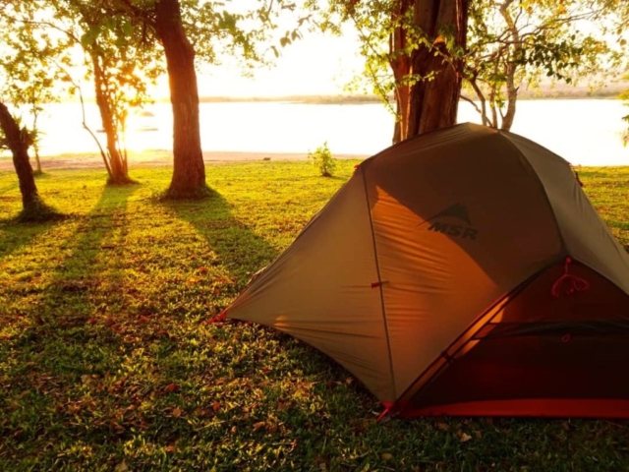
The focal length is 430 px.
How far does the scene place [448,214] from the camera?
370 cm

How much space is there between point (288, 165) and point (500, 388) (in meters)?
19.2

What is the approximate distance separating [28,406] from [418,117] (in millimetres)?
5687

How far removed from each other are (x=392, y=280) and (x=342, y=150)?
1068 inches

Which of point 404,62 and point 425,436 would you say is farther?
point 404,62

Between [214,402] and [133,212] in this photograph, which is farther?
[133,212]

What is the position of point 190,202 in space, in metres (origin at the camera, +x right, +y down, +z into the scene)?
(-3.33, -0.91, 11.52)

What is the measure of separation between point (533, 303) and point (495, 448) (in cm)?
106

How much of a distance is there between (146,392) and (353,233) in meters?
2.33

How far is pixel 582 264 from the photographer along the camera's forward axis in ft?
10.2

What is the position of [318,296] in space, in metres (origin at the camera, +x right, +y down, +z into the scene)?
(0.04, 0.59, 4.22)

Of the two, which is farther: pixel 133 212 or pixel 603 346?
pixel 133 212

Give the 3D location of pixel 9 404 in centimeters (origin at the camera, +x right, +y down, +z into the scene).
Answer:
(-252, 139, 355)

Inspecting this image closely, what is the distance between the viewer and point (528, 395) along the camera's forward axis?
334 cm

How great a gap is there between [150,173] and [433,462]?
1891 cm

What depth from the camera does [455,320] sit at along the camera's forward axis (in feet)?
10.9

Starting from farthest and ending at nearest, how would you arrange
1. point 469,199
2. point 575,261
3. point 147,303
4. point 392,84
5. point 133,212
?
point 133,212 > point 392,84 > point 147,303 > point 469,199 > point 575,261

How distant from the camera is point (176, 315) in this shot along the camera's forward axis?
5105mm

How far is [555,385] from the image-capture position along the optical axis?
10.8 ft

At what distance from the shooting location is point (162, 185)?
15078 millimetres

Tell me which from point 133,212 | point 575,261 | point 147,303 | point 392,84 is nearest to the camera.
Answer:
point 575,261

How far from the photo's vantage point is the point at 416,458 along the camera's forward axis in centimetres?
298

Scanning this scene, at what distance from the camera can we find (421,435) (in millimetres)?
3180
